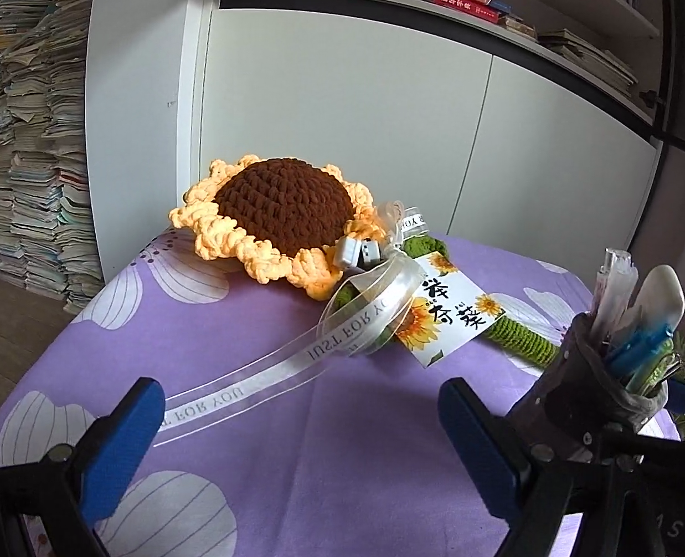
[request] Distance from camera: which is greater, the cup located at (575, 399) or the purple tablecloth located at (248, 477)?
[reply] The purple tablecloth.
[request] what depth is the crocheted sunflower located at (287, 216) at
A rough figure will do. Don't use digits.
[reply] Twenty-seven centimetres.
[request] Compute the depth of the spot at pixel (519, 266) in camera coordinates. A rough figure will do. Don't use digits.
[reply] Forty-three centimetres.
